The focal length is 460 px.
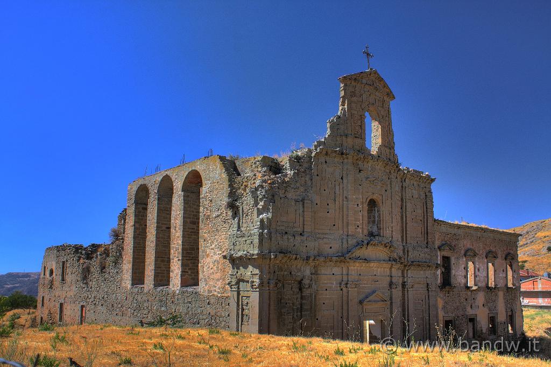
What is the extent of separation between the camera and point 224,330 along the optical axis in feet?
52.9

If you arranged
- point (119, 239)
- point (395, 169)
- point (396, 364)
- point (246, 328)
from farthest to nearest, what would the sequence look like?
point (119, 239) → point (395, 169) → point (246, 328) → point (396, 364)

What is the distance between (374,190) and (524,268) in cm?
4744

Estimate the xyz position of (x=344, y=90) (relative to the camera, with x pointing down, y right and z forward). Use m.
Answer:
(-3.98, 2.95, 19.73)

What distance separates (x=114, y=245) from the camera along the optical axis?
984 inches

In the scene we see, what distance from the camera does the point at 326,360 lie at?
32.7ft

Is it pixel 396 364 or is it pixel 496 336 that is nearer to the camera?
pixel 396 364

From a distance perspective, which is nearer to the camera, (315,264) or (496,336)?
(315,264)

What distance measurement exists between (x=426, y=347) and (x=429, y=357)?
1.66 m

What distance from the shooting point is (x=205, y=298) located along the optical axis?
17.8 metres

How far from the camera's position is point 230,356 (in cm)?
1044

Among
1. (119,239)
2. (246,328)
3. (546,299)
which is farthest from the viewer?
(546,299)

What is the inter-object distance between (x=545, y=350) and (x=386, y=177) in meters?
13.7

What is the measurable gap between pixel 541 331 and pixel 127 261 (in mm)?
24891

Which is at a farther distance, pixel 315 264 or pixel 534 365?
pixel 315 264

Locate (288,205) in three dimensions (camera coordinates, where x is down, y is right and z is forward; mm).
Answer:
(802, 454, 16609)

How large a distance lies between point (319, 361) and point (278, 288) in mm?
5915

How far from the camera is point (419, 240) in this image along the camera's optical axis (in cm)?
2142

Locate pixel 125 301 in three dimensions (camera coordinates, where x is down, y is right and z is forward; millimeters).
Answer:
(5845, -7450, 23000)

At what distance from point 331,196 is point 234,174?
3.93 m

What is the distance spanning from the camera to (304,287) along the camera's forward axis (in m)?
16.2

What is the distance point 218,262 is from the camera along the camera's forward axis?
17688mm

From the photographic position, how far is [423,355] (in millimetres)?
10938
